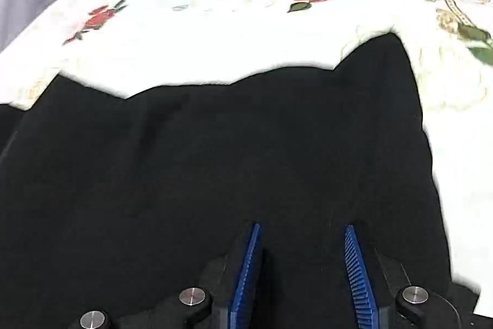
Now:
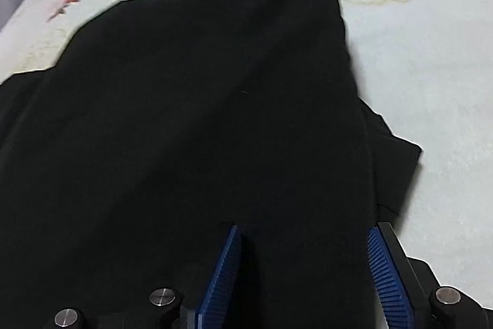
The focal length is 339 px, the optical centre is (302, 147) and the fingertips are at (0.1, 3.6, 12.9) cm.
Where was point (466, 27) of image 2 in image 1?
out of view
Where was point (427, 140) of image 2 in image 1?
[481, 274]
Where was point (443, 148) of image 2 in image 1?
out of view
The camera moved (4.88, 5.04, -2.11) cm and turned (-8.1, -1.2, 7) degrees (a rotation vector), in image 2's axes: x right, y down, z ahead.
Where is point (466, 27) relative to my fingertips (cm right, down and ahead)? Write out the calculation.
In image 1: out of view, so can't triangulate
Depth ≈ 27.4 cm
Right of the camera ≈ 15.4 cm
Down from the camera ≈ -11.2 cm
Offset = (right, down, depth) - fingertips = (15.4, -11.2, 27.4) - (0.1, 3.6, 12.9) = (15.3, -14.8, 14.5) cm
Between the fingers? no
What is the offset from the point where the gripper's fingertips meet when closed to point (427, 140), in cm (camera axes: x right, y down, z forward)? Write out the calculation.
In image 1: (481, 274)
Lens distortion: too large to triangulate
Depth ≈ 22.6 cm
Right of the camera ≈ 8.8 cm
Down from the camera ≈ -0.5 cm
Offset = (right, down, depth) - fingertips = (8.8, -0.5, 22.6) - (0.1, 3.6, 12.9) = (8.7, -4.1, 9.7) cm
Between the fingers? no
